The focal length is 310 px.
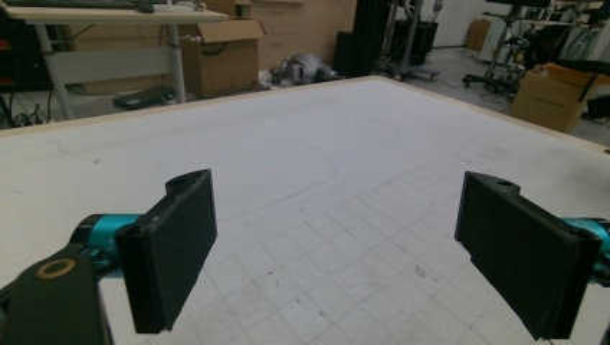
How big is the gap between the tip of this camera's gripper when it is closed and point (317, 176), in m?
0.18

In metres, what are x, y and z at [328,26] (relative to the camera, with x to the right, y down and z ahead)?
(0.235, -1.460, 3.110)

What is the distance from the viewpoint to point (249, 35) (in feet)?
7.55

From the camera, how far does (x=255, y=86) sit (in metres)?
2.54

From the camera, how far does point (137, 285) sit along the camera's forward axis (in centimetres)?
6.4

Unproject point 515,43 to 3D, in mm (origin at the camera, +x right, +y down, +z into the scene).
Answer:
(2146, -1314, 3156)

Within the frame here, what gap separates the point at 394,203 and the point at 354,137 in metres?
0.13

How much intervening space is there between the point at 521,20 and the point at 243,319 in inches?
149.28

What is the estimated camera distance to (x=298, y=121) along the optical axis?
0.40m

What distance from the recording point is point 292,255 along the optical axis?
0.20 m

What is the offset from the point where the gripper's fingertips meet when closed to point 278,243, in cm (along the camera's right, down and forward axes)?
(-2.8, 4.1, 9.9)

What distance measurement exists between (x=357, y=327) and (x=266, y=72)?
2.77 m

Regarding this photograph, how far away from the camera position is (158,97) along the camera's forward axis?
6.973 feet

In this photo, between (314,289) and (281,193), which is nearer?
(314,289)

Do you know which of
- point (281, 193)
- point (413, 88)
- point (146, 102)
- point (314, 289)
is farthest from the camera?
point (146, 102)

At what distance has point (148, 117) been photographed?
37.4 centimetres

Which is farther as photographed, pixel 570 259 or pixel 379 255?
pixel 379 255

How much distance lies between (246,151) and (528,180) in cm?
29.4

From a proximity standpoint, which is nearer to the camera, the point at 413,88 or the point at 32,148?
the point at 32,148

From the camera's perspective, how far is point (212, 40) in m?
2.11

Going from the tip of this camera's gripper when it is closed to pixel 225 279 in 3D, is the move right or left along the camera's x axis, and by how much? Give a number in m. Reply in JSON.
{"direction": "left", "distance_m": 0.057}

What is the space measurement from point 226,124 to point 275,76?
2371mm

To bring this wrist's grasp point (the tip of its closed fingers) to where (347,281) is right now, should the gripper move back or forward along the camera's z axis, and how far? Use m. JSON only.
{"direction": "forward", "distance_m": 0.077}

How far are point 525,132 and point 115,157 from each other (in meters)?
0.52

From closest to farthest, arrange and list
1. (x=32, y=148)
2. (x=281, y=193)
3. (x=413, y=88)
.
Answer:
(x=281, y=193) → (x=32, y=148) → (x=413, y=88)

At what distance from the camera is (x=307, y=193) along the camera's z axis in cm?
26.7

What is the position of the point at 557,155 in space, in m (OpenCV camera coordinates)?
(0.312, -0.021, 0.382)
